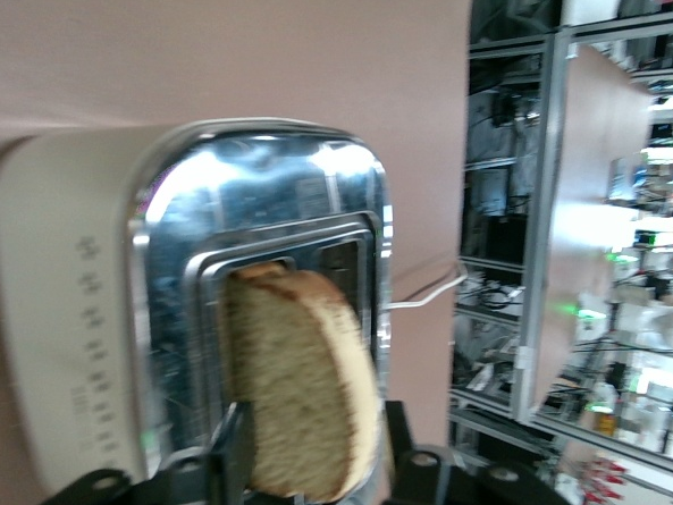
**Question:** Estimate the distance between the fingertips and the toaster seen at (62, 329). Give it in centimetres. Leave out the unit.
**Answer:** 11.9

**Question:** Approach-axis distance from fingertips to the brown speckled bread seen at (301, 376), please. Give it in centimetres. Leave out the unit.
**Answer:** 1.2

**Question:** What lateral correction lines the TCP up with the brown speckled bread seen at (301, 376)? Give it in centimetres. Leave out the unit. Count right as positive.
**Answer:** -0.8

